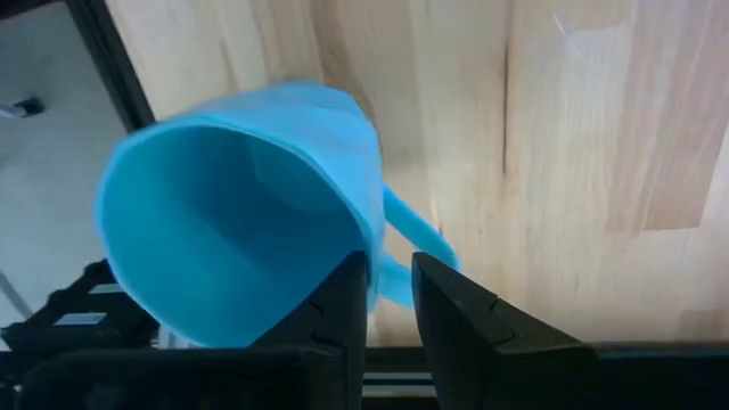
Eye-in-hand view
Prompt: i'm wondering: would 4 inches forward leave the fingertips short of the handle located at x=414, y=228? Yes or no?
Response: no

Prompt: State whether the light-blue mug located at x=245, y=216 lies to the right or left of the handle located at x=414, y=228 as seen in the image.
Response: left

